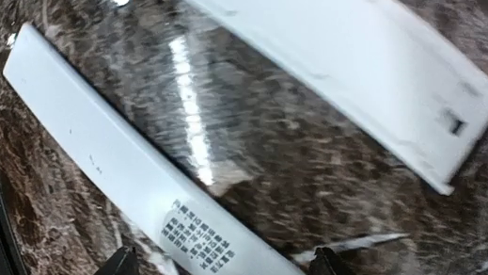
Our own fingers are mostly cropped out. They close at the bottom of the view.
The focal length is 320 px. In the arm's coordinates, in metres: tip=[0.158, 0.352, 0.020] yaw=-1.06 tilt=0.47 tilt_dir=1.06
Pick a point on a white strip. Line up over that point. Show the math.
White strip: at (173, 213)
Going straight down, the gripper lands at: (232, 251)
Gap right in the picture: about -0.021 m
Gap up in the picture: about 0.012 m
Picture right, in the arm's axes = (cos(yaw), sin(yaw)) = (cos(-1.06), sin(-1.06)) = (0.489, -0.872)
Picture up, in the arm's axes = (-sin(yaw), cos(yaw)) = (0.872, 0.489)
Move = gap right * picture right + gap up * picture up = -0.021 * (0.489, -0.872) + 0.012 * (0.872, 0.489) = (0.000, 0.024) m
New position = tip + move = (0.158, 0.352) + (0.000, 0.024) = (0.158, 0.376) m
Length of the move = sqrt(0.000^2 + 0.024^2) = 0.024 m
Lined up already (within 0.02 m)? 0.024 >= 0.02, so no
